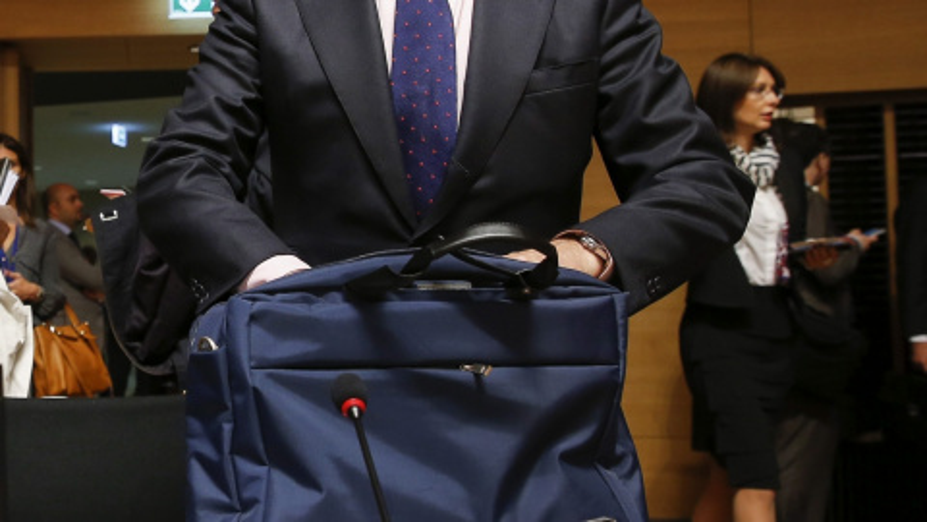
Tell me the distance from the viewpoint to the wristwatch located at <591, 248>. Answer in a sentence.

Judging by eye, the wristwatch located at <591, 248> is 186 cm from the camera.

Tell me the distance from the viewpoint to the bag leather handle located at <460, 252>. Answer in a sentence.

Judging by eye, the bag leather handle located at <460, 252> is 167 cm from the camera.

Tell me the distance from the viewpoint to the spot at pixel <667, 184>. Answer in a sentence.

Judging by eye, the spot at pixel <667, 184> is 196 cm from the camera.

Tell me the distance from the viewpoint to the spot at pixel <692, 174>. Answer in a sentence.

Judging by eye, the spot at pixel <692, 174> is 198 cm from the camera.

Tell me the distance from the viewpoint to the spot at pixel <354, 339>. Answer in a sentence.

Judging by eye, the spot at pixel <354, 339> is 168 cm from the camera.

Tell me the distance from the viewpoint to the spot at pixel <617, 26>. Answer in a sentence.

Judging by eye, the spot at pixel <617, 26> is 208 cm from the camera.

